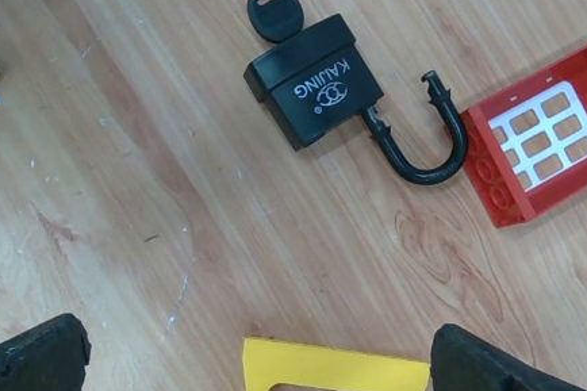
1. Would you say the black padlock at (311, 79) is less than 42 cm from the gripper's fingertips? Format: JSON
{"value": true}
